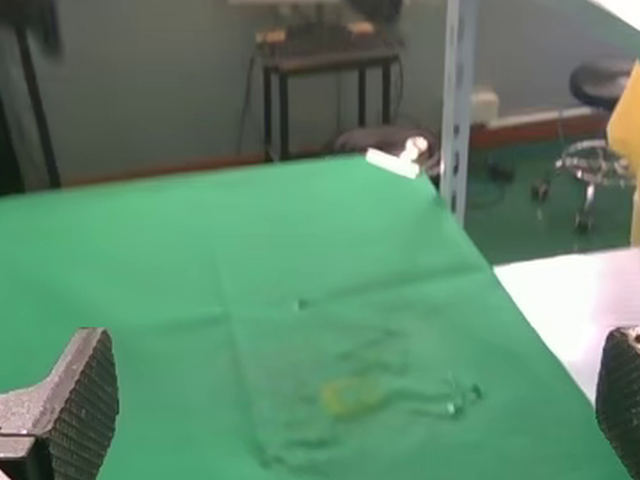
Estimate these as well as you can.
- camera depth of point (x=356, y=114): 2.51 meters
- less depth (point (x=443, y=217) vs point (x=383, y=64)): point (x=443, y=217)
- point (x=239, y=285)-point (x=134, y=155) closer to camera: point (x=239, y=285)
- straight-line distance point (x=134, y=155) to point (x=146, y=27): 0.40 meters
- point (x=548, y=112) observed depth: 2.67 meters
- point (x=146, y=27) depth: 2.29 meters
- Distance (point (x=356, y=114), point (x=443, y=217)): 1.77 meters
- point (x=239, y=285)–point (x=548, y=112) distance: 2.20 meters
